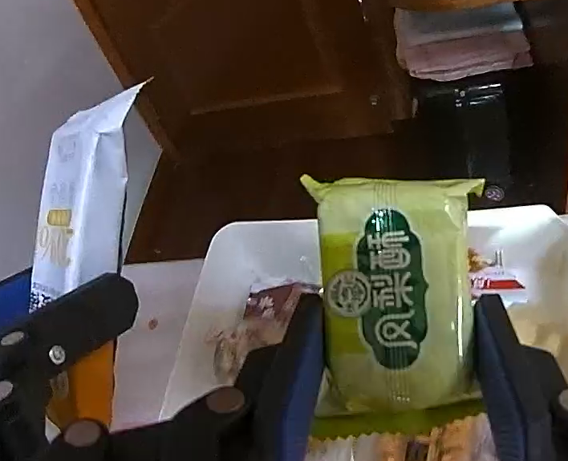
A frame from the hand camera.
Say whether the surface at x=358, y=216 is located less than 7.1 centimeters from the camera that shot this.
no
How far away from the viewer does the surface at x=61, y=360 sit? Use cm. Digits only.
12.2
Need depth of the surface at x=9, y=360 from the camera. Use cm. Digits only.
10.2
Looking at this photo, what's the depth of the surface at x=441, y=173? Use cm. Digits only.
120.0
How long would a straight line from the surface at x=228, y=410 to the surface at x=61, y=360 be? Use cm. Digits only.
6.4
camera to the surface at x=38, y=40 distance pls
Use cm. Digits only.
118.8
